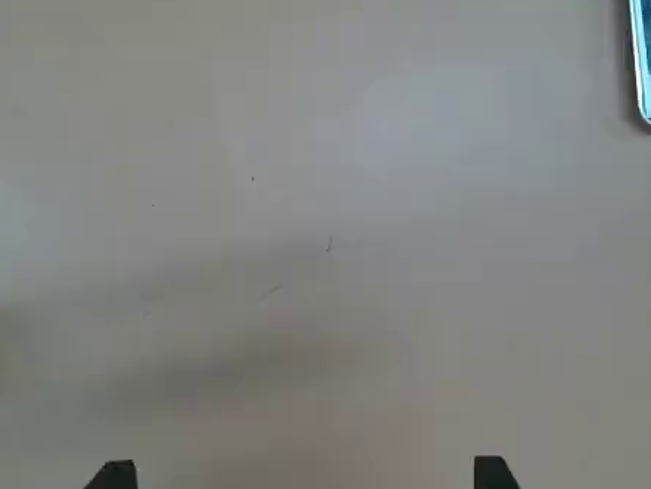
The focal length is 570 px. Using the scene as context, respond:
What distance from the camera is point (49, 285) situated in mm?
581

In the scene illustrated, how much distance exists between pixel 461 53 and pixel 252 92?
0.663 ft

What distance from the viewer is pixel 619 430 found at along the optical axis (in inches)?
22.43

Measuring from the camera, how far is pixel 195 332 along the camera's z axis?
0.58 metres

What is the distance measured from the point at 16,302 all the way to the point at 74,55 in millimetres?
253

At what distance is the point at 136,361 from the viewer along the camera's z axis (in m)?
0.59

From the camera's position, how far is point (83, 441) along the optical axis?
0.60m

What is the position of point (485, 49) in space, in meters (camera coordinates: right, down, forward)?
(0.151, -0.184, 0.539)

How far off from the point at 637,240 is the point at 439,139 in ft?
0.72

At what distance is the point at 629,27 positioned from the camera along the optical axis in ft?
1.74

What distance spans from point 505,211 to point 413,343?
0.16 meters

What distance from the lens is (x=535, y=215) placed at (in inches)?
21.73

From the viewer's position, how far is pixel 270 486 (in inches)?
23.34

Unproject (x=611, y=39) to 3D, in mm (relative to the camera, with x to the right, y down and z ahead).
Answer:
(270, -194, 532)

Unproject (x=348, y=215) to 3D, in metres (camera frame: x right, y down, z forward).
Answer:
(0.023, -0.028, 0.561)

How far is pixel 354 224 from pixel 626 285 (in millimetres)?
277

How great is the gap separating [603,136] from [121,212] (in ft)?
1.56

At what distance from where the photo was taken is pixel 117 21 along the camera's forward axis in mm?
552
